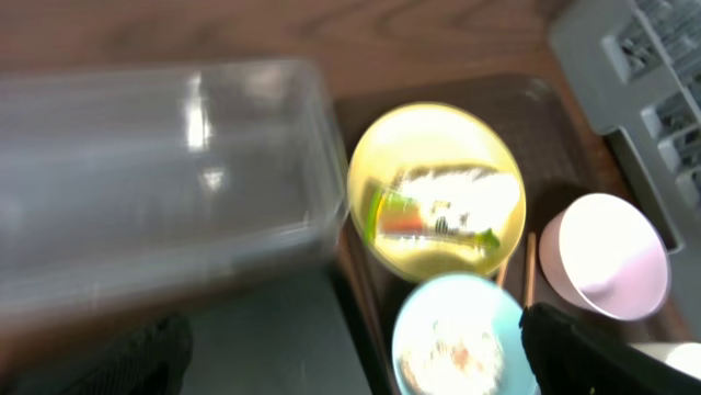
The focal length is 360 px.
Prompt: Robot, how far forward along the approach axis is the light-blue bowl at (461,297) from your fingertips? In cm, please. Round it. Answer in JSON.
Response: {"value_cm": 17}

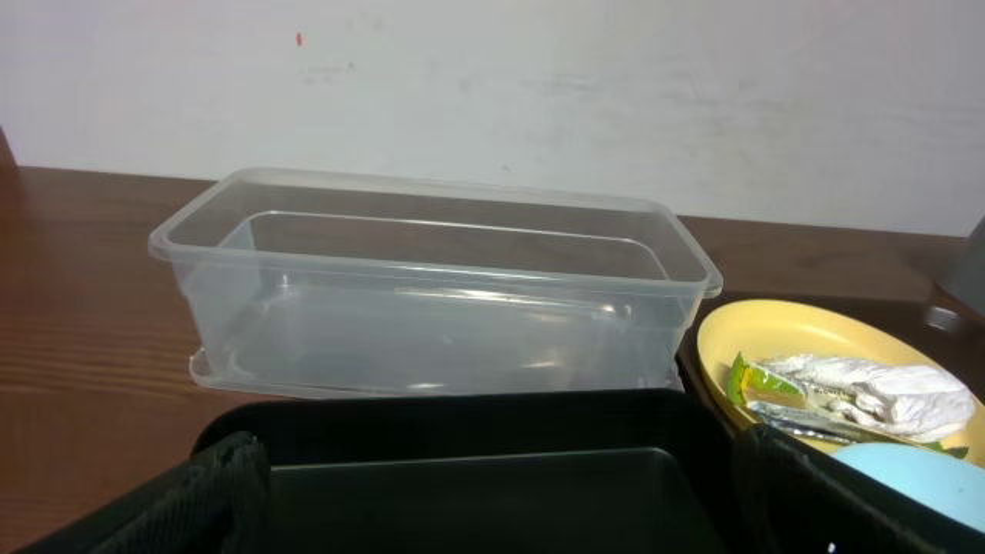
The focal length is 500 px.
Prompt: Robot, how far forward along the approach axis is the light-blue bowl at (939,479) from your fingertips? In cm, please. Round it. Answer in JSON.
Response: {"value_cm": 11}

